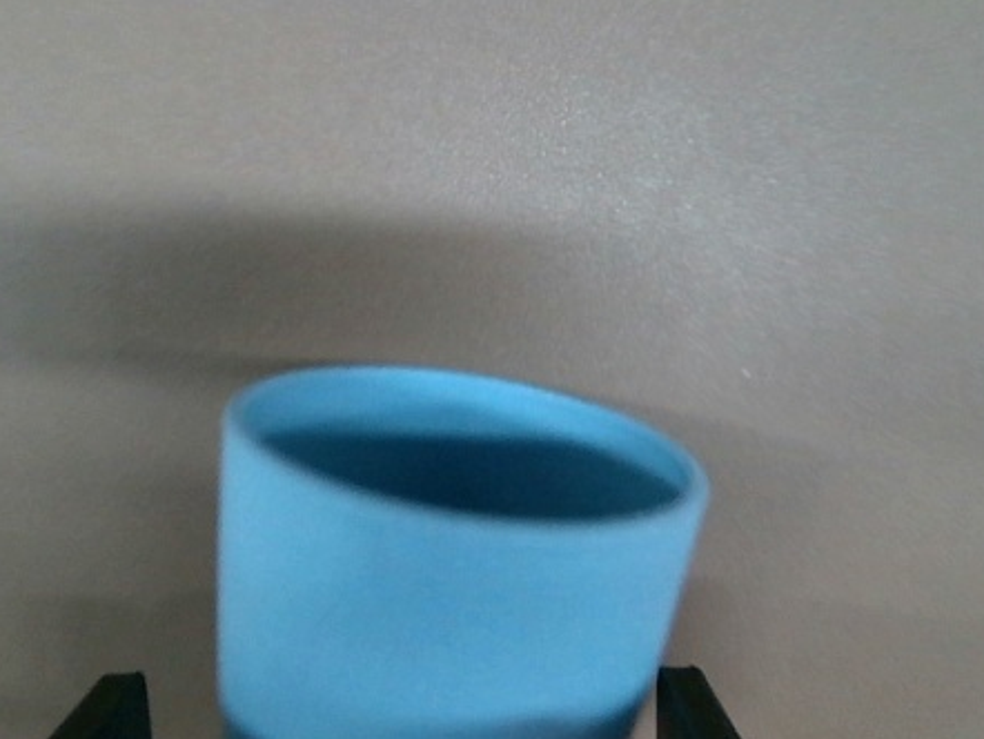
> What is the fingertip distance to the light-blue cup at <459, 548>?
Close to 2.6 inches.
